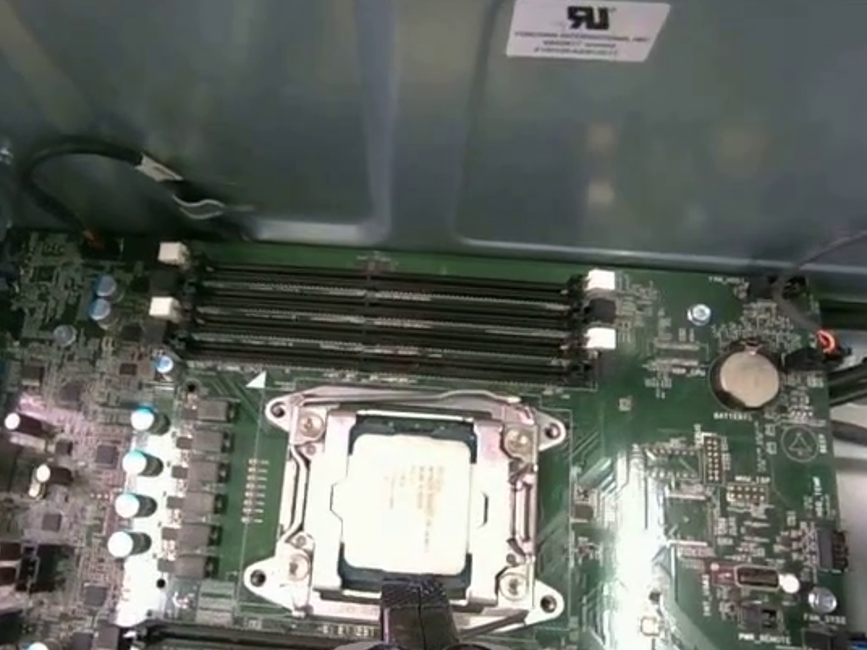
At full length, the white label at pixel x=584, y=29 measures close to 30 millimetres.
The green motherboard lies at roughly 209 millimetres from the camera.
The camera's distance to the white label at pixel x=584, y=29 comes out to 131 millimetres.
